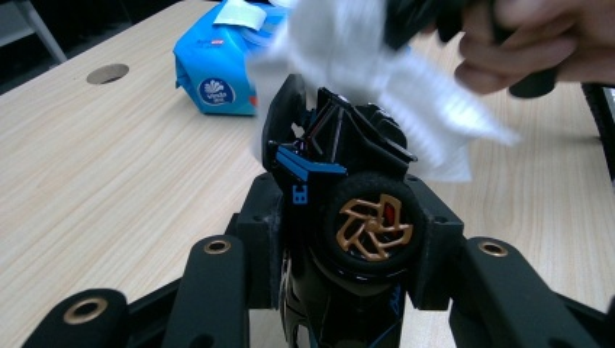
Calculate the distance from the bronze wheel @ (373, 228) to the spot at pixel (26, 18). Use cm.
213.9 centimetres
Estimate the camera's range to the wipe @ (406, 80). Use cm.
12.8 centimetres
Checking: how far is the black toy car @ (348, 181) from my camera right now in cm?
7.6 centimetres
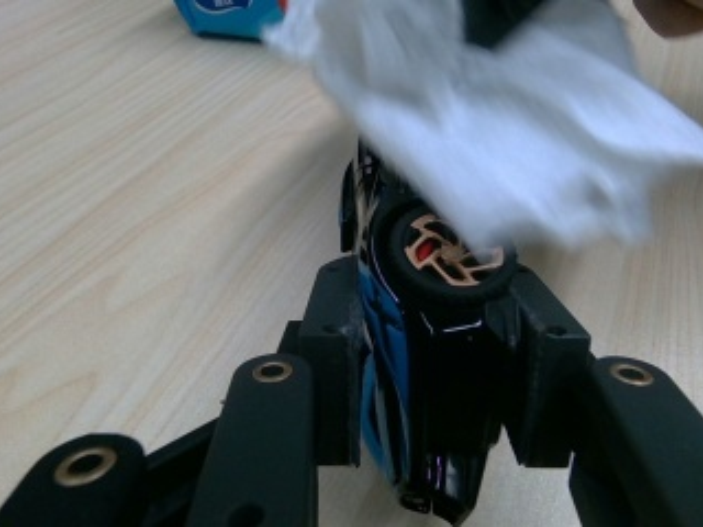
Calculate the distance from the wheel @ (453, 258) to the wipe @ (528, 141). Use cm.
2.6 centimetres
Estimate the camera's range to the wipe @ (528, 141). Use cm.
8.4 centimetres
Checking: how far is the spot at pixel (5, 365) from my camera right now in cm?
14.4 centimetres
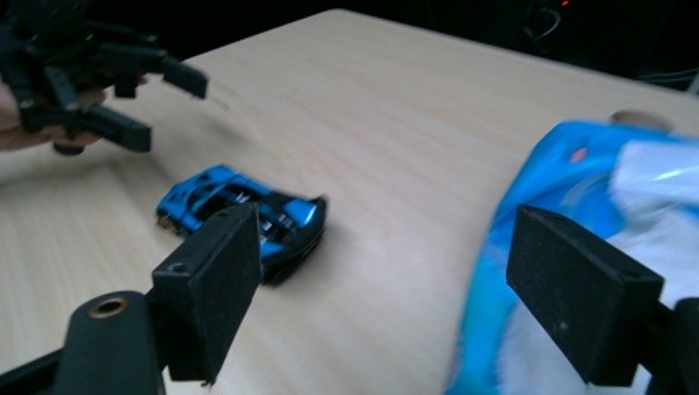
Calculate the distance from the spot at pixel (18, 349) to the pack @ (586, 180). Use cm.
34.7 centimetres
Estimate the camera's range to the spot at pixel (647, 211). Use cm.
16.9 centimetres
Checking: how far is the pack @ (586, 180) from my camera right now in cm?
19.3 centimetres
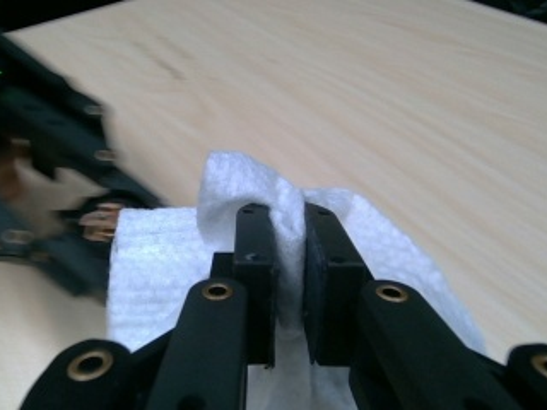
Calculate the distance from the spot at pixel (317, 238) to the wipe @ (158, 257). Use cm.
4.1 centimetres
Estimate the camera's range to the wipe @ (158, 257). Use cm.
9.4 centimetres
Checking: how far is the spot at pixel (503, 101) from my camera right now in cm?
29.7 centimetres
